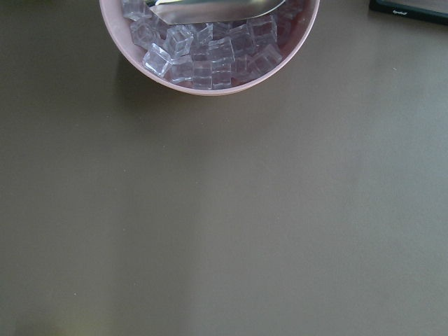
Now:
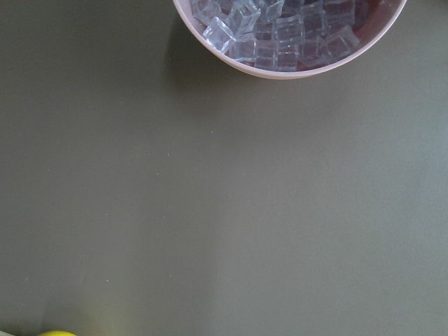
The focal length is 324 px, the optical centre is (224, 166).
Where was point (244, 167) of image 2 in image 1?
[196, 177]
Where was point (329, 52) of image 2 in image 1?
[257, 68]
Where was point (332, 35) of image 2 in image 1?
[258, 53]
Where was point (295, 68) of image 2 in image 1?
[230, 84]
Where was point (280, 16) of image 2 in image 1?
[212, 39]
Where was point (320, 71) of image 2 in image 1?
[245, 86]
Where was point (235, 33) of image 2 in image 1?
[173, 57]
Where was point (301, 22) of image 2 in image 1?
[230, 43]
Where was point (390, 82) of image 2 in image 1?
[321, 90]
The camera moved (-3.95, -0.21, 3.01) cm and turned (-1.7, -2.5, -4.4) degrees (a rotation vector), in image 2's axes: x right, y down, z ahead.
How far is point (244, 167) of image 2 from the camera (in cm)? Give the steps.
In image 1: (196, 177)
Lens distortion: small
With the camera's turn undone = (196, 177) rotated by (1.7, 2.5, 4.4) degrees = (210, 166)
Parallax in x = 210 - 244 = -34 px
Pixels from centre = 210 - 224 = -14 px
Depth = (focal length · move right - pixels from centre · move ahead) / parallax = (324 · (-3.95) - (-14) · 3.01) / (-34) = (-1279.8 - (-42.14)) / (-34) = -1237.66 / (-34) = 36.4 cm
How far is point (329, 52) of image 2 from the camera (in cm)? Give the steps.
In image 1: (257, 68)
Lens distortion: small
With the camera's turn undone = (257, 68) rotated by (1.7, 2.5, 4.4) degrees = (280, 60)
Parallax in x = 280 - 329 = -49 px
Pixels from centre = 280 - 224 = 56 px
Depth = (focal length · move right - pixels from centre · move ahead) / parallax = (324 · (-3.95) - 56 · 3.01) / (-49) = (-1279.8 - 168.56) / (-49) = -1448.36 / (-49) = 29.6 cm
